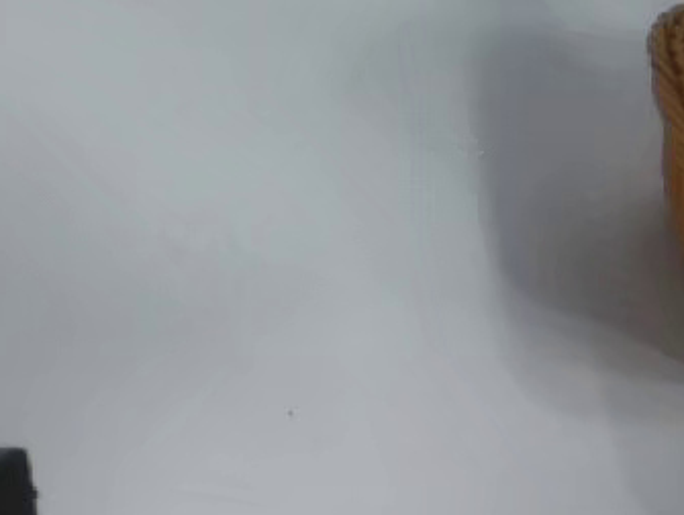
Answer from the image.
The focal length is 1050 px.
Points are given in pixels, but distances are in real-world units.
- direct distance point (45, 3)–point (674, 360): 38.1 cm
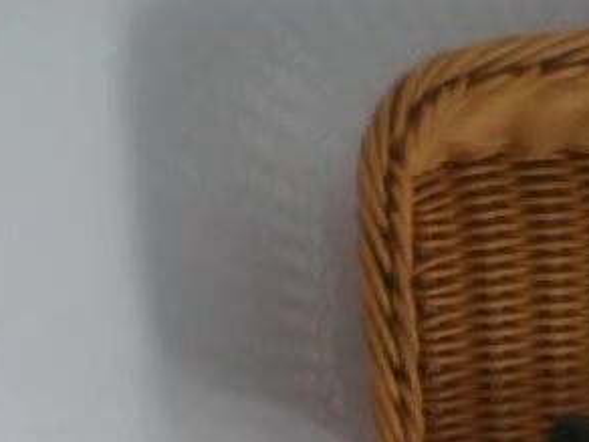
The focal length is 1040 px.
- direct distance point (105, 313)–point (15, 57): 9.3 cm
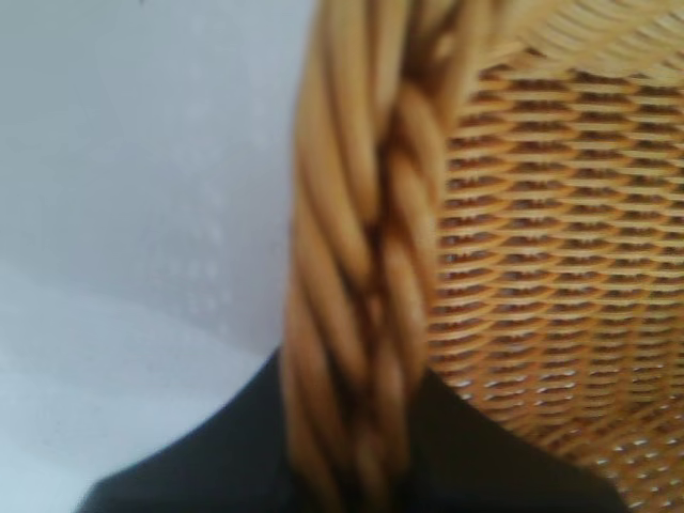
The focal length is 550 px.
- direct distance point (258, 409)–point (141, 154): 10.1 cm
